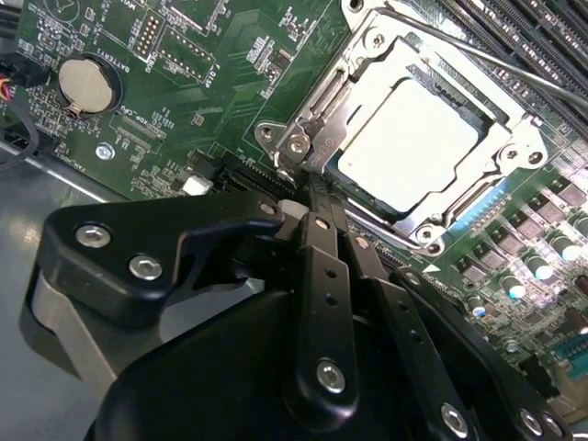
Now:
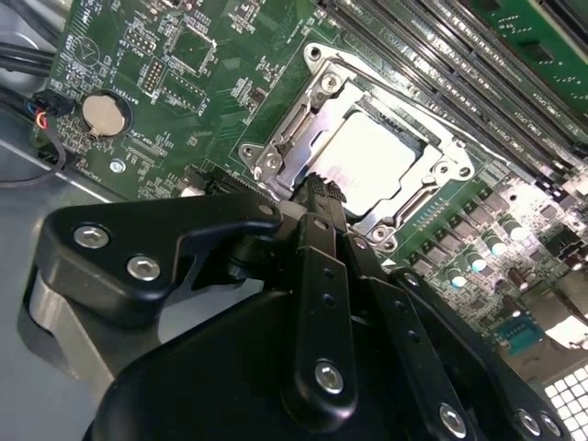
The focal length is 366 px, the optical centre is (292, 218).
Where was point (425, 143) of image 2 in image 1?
[491, 121]
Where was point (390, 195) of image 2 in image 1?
[441, 187]
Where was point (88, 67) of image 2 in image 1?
[65, 23]
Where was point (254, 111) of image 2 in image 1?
[276, 81]
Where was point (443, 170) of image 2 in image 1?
[511, 155]
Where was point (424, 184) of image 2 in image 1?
[484, 173]
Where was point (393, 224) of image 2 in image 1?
[442, 223]
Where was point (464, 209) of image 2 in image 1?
[529, 205]
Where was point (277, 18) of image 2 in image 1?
out of view
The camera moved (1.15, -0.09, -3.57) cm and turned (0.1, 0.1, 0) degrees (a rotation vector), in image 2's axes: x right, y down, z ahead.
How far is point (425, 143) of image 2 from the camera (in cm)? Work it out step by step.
Match in image 1: (491, 121)
Lens distortion: small
Corrected for the turn = (491, 121) rotated by (-0.1, -0.1, 0) degrees = (490, 122)
Parallax in x = 490 - 425 = 65 px
Pixels from centre = 490 - 292 = 198 px
Depth = (focal length · move right - pixels from centre · move ahead) / parallax = (366 · 1.15 - 198 · (-3.57)) / 65 = (420.9 - (-706.86)) / 65 = 1127.76 / 65 = 17.4 cm
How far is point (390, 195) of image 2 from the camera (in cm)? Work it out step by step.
Match in image 1: (441, 187)
Lens distortion: small
Corrected for the turn = (441, 187) rotated by (-0.1, -0.1, 0) degrees = (440, 188)
Parallax in x = 440 - 390 = 50 px
Pixels from centre = 440 - 292 = 148 px
Depth = (focal length · move right - pixels from centre · move ahead) / parallax = (366 · 1.15 - 148 · (-3.57)) / 50 = (420.9 - (-528.36)) / 50 = 949.26 / 50 = 19.0 cm
